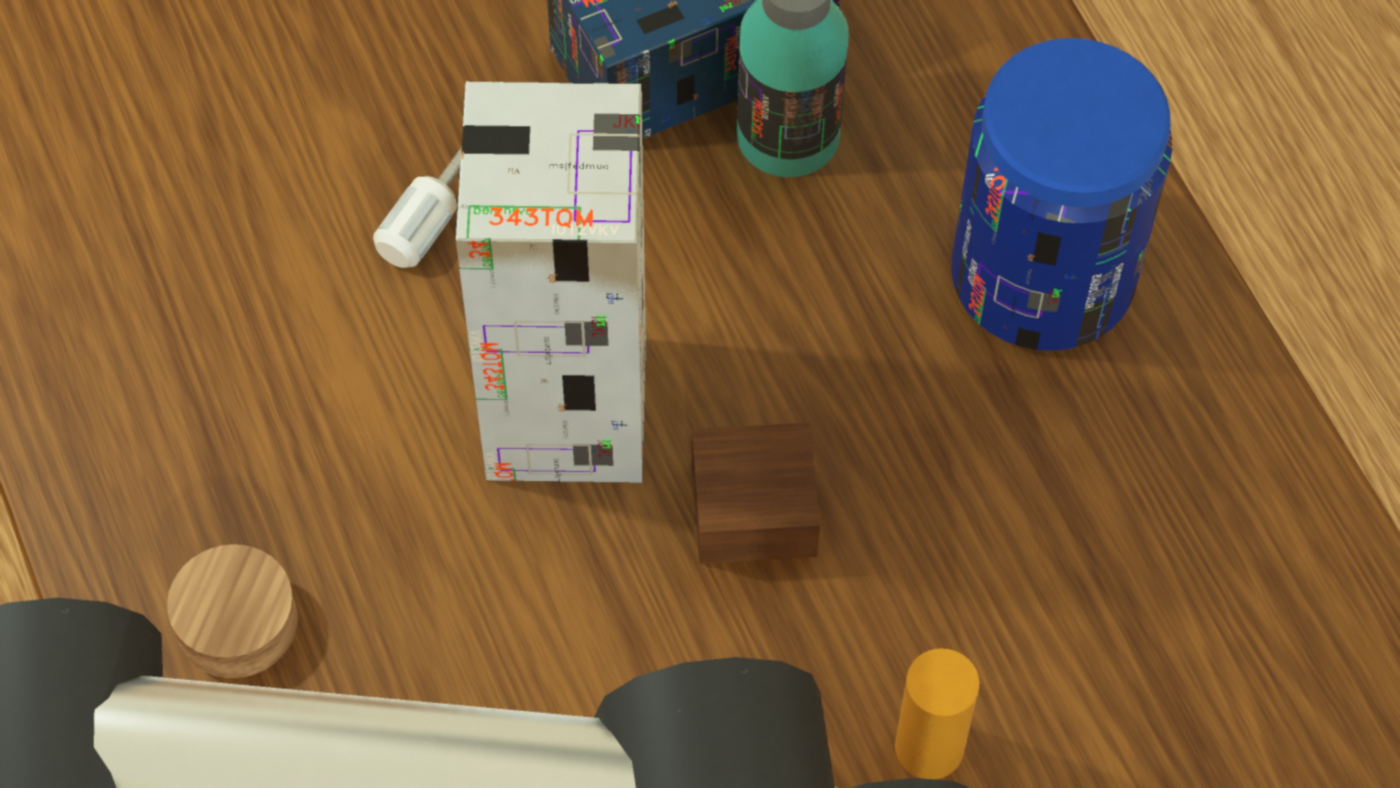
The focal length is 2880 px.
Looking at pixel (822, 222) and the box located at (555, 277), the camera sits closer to the box located at (555, 277).
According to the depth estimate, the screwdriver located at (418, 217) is 1.29 meters from the camera.
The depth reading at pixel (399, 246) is 1.29 meters.
